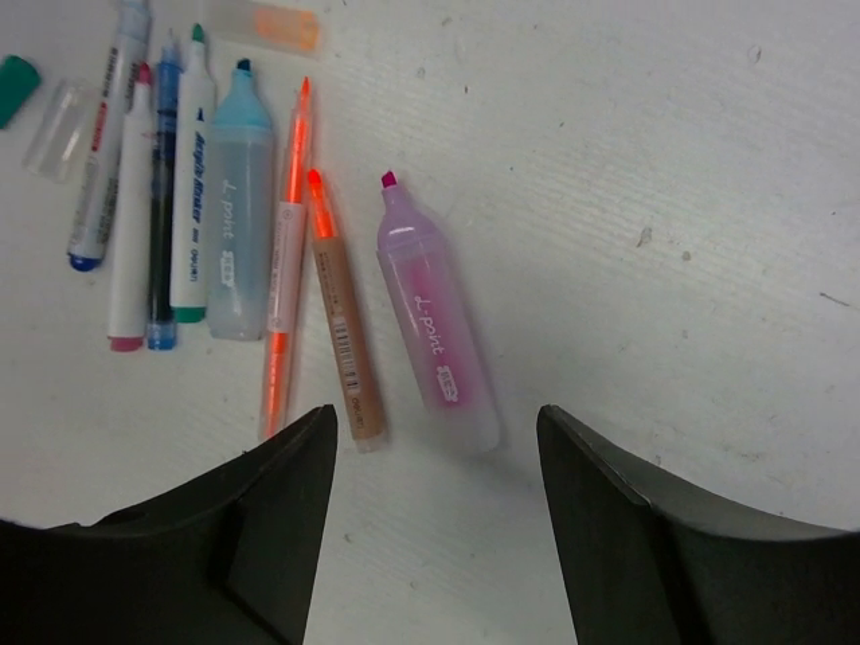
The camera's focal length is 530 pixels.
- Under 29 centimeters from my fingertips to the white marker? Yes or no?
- Yes.
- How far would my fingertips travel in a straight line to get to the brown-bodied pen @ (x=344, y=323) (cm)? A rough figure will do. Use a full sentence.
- The Euclidean distance from the gripper fingertips to the brown-bodied pen @ (x=344, y=323) is 6 centimeters.
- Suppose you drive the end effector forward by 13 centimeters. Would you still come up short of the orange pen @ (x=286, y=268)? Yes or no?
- No.
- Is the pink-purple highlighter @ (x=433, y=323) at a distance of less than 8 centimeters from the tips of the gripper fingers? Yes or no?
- Yes.
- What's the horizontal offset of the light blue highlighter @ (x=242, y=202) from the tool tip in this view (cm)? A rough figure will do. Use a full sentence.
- With respect to the gripper tips, the lateral displacement of the light blue highlighter @ (x=242, y=202) is 7 centimeters to the left.
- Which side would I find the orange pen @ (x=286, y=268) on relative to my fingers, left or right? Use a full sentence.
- To grasp the orange pen @ (x=286, y=268), the jaws have to slide left.
